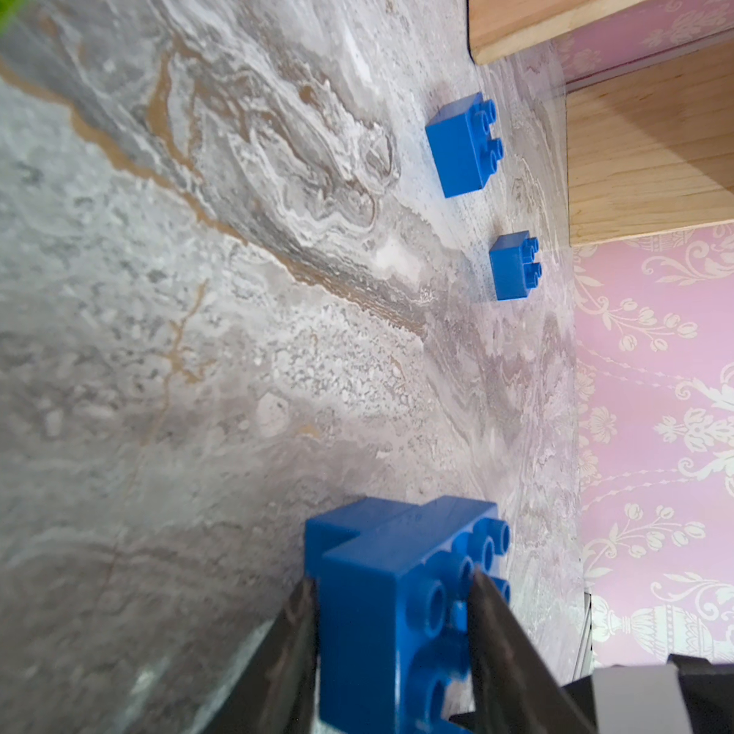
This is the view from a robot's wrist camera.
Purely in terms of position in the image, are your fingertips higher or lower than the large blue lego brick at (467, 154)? Lower
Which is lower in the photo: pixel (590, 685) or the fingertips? Pixel (590, 685)
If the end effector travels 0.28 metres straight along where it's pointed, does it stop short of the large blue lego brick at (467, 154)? No
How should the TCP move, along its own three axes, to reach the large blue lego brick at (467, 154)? Right: 0.032 metres, up: 0.082 metres, forward: 0.141 metres
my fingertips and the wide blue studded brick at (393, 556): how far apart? About 0.014 metres
